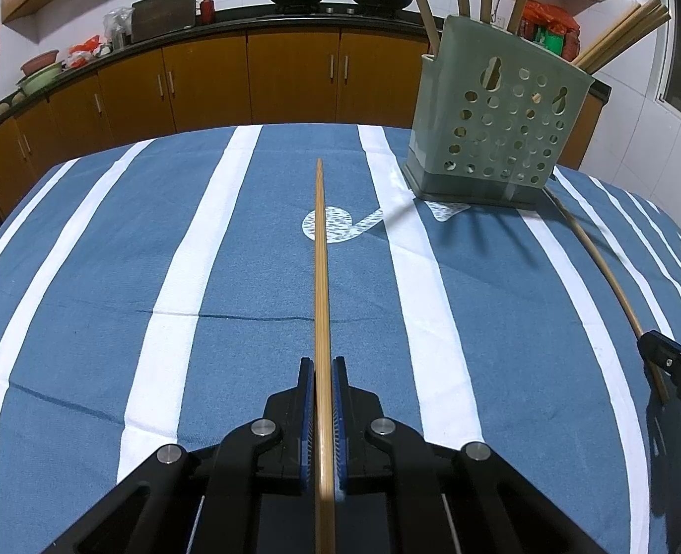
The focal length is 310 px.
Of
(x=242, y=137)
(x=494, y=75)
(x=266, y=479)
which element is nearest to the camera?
(x=266, y=479)

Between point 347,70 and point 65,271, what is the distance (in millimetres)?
1296

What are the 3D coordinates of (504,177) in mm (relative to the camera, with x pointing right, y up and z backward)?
(135, 83, -217)

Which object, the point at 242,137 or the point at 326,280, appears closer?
the point at 326,280

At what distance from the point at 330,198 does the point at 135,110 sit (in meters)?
1.467

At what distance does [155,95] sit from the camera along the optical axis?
1026 mm

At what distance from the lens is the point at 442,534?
0.135 ft

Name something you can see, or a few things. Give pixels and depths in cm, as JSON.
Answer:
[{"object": "bench", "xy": [75, 285], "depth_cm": 14.6}, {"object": "green holder", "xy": [497, 132], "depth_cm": 18.5}]

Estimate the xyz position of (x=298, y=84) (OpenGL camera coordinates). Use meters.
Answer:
(-0.166, 0.826, -1.119)

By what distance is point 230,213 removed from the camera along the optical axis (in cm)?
19.9

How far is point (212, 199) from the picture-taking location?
0.208 m

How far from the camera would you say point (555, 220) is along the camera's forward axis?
23.9 centimetres

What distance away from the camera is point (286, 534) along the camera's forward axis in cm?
8.2

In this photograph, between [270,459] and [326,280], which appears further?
[326,280]

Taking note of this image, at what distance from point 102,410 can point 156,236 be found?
0.120 metres

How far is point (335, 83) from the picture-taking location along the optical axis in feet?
3.708

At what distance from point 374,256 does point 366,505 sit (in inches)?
5.23

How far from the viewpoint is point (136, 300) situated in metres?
0.144
